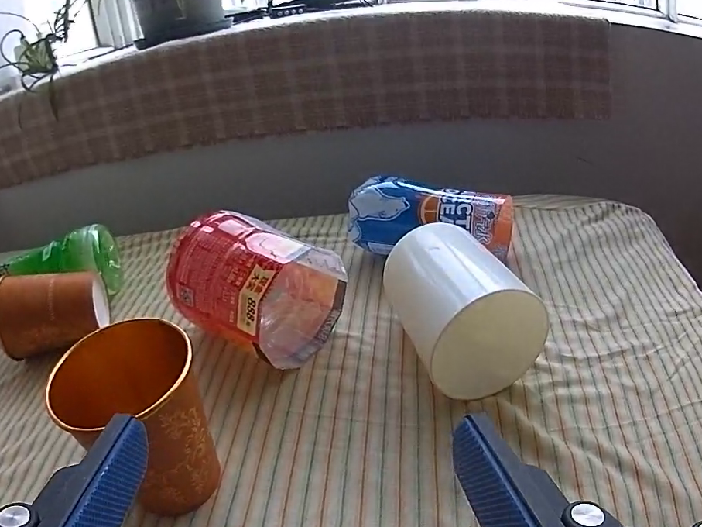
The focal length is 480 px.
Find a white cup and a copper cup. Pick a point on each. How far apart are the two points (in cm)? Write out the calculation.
White cup: at (474, 323), depth ≈ 22.5 cm
Copper cup: at (40, 312), depth ≈ 31.8 cm
Offset across the image ≈ 28.0 cm
Depth offset = 31.8 - 22.5 = 9.3 cm
Total distance = √(offset across the image² + depth offset²) = √(28.0² + 9.3²) = 29.5 cm
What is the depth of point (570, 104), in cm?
46.4
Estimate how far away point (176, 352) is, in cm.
22.2
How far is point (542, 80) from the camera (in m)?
0.46
